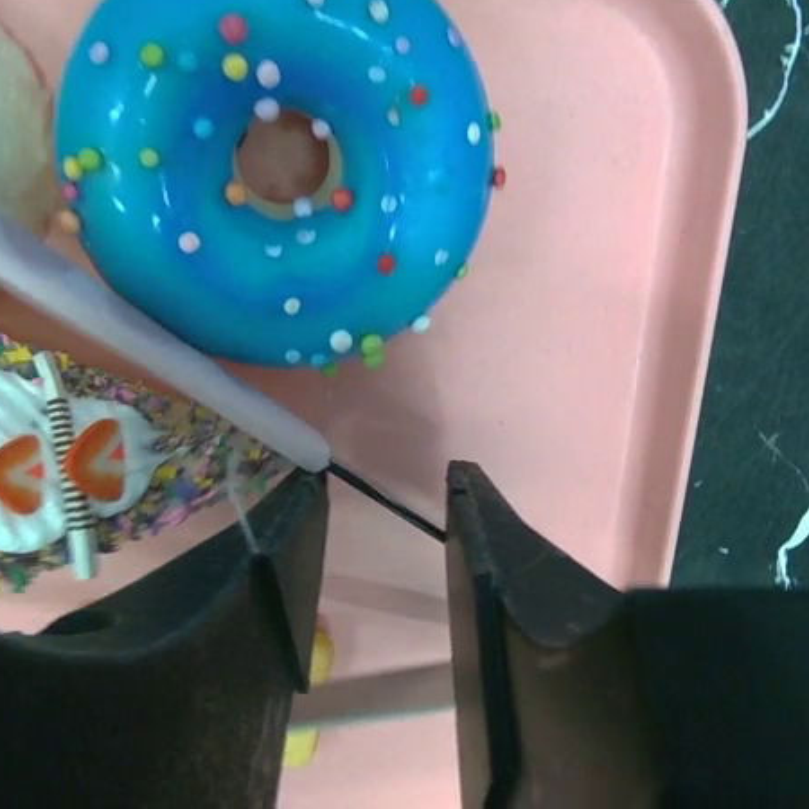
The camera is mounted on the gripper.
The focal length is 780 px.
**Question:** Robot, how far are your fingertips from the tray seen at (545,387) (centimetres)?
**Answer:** Approximately 4.1 cm.

